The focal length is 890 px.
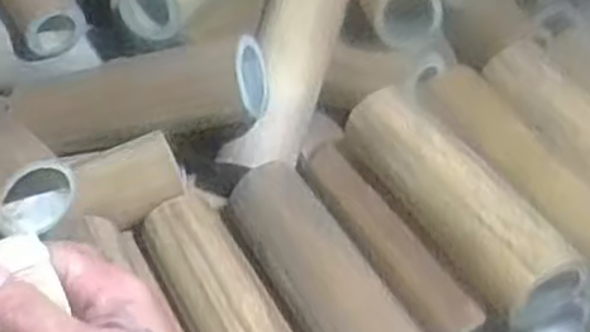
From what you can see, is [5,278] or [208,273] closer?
[5,278]

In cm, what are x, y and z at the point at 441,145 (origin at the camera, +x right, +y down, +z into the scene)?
(9.2, -1.3, 56.5)

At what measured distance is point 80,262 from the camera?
36.6cm

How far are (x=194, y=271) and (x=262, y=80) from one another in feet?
0.488

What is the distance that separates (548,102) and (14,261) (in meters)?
0.410

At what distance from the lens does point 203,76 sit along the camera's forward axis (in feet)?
1.920

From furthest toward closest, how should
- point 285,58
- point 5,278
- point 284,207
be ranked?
1. point 285,58
2. point 284,207
3. point 5,278

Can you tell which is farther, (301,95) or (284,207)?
(301,95)

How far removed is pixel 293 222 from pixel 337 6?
0.188 m

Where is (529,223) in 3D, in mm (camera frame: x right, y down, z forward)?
(134, 33, 519)

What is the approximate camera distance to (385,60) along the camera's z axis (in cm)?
64.6

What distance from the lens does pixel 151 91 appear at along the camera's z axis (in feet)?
2.013

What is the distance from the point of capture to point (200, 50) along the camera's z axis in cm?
58.6

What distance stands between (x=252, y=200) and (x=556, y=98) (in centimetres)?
22.4

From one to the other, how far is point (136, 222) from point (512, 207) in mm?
234

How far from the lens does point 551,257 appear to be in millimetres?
504

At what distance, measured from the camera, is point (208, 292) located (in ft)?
1.726

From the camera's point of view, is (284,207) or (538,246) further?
(284,207)

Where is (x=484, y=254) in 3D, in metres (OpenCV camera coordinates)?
(0.109, 0.051, 0.524)

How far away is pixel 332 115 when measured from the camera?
0.675m

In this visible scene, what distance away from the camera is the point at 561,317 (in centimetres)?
56.5

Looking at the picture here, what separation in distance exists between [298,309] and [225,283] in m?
0.051

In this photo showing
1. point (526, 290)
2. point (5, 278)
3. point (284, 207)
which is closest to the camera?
point (5, 278)
